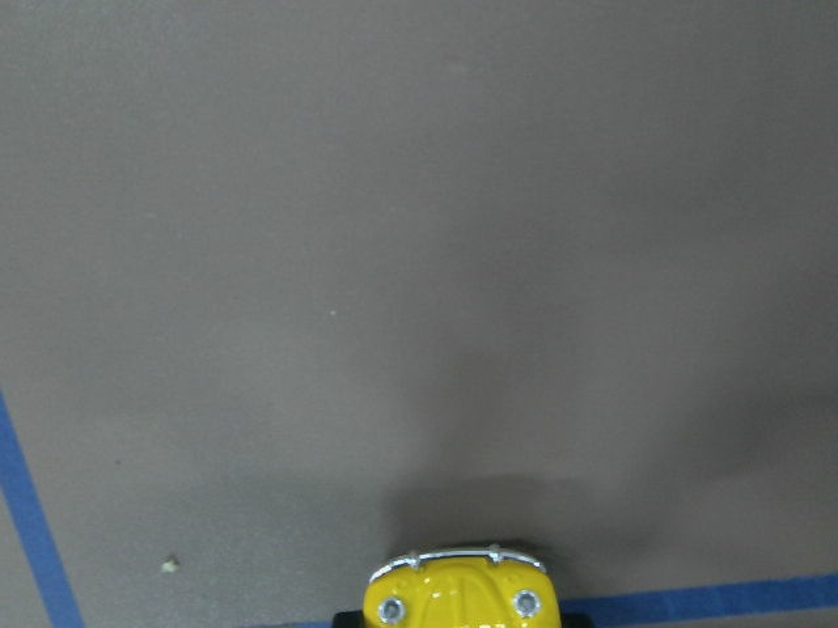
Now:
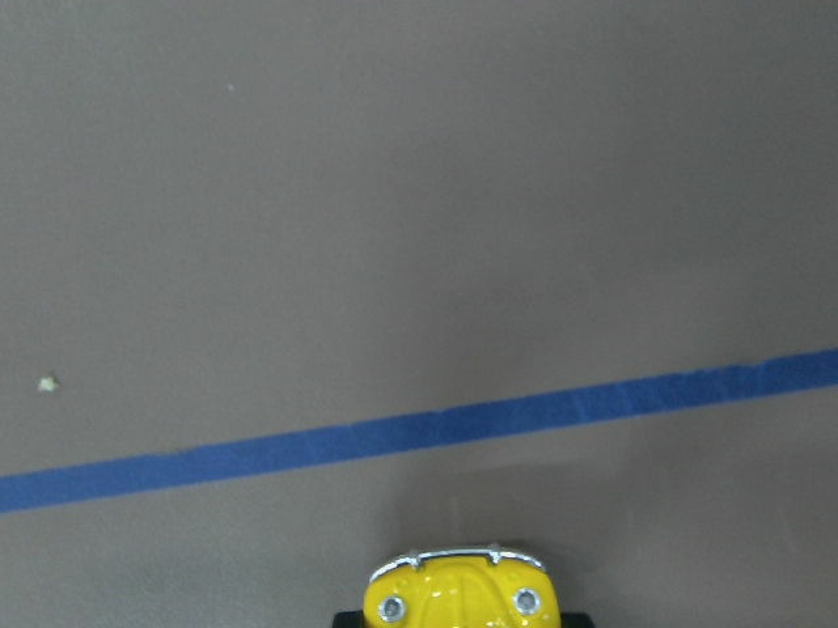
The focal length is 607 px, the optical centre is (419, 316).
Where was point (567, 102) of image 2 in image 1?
[670, 319]
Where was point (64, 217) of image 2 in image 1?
[179, 420]
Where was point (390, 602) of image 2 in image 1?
moved
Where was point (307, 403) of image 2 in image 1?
hidden
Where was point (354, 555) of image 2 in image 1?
out of view
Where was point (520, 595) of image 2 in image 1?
moved
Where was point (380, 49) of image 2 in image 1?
[477, 270]
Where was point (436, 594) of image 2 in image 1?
moved
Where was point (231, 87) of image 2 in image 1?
[331, 306]
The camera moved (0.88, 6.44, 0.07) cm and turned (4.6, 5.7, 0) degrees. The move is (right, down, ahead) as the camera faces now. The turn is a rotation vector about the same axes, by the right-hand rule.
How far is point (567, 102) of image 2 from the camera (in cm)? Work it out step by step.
Match in image 1: (670, 319)
Lens distortion: small
With the camera's turn undone = (670, 319) rotated by (-4.6, -5.7, 0) degrees = (603, 367)
Disparity in y = 367 - 102 = 265 px
Pixels from centre = 367 - 316 = 51 px
Depth = (focal length * move down - pixels from centre * move ahead) / disparity = (607 * 6.44 - 51 * 0.07) / 265 = (3909.08 - 3.57) / 265 = 3905.51 / 265 = 14.7 cm
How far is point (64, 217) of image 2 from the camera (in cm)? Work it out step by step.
Match in image 1: (179, 420)
Lens distortion: small
With the camera's turn undone = (179, 420) rotated by (-4.6, -5.7, 0) degrees = (101, 477)
Disparity in y = 477 - 217 = 260 px
Pixels from centre = 477 - 316 = 161 px
Depth = (focal length * move down - pixels from centre * move ahead) / disparity = (607 * 6.44 - 161 * 0.07) / 260 = (3909.08 - 11.27) / 260 = 3897.81 / 260 = 15.0 cm
